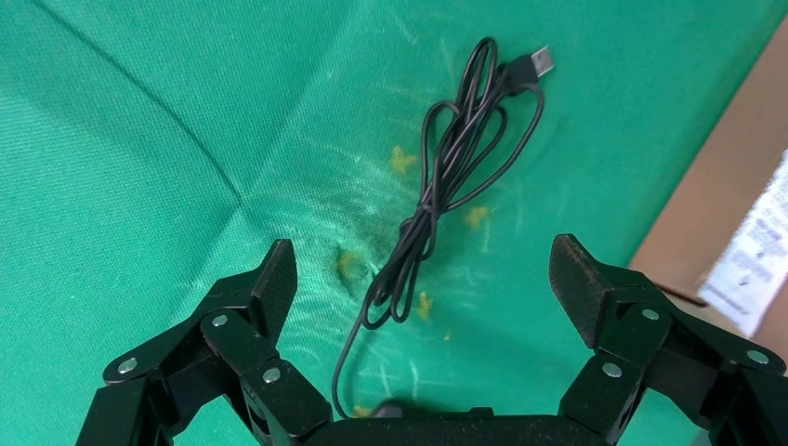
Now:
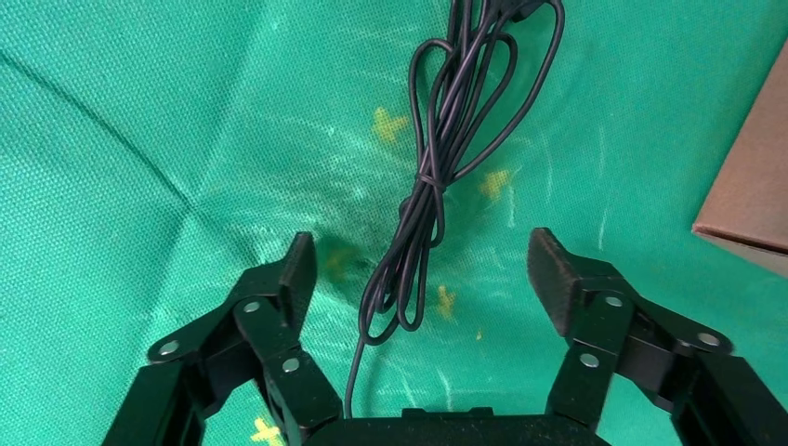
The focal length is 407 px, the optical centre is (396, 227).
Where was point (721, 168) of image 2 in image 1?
[653, 227]
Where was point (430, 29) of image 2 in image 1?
[444, 93]
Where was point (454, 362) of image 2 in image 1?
[425, 357]
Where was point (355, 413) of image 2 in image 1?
[338, 389]
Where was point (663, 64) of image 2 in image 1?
[616, 141]
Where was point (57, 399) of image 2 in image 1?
[104, 343]
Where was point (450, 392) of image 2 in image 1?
[417, 381]
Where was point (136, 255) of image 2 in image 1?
[191, 235]
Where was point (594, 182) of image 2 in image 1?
[553, 225]
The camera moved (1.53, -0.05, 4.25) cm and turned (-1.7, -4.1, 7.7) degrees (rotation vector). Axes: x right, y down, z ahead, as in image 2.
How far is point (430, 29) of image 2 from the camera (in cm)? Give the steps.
Same point in image 1: (444, 93)
Lens distortion: small
With the camera's turn undone = (444, 93) rotated by (1.7, 4.1, -7.7) degrees = (455, 71)
Disparity in y = 71 - 29 = 42 px
Pixels from centre = 71 - 227 = -156 px
Depth = (focal length * move down - pixels from centre * move ahead) / disparity = (407 * (-0.05) - (-156) * 4.25) / 42 = (-20.35 - (-663)) / 42 = 642.65 / 42 = 15.3 cm
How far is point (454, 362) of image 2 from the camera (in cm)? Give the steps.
Same point in image 1: (425, 357)
Lens distortion: small
With the camera's turn undone = (425, 357) rotated by (1.7, 4.1, -7.7) degrees = (470, 338)
Disparity in y = 338 - 362 = -24 px
Pixels from centre = 338 - 227 = 111 px
Depth = (focal length * move down - pixels from centre * move ahead) / disparity = (407 * (-0.05) - 111 * 4.25) / (-24) = (-20.35 - 471.75) / (-24) = -492.1 / (-24) = 20.5 cm
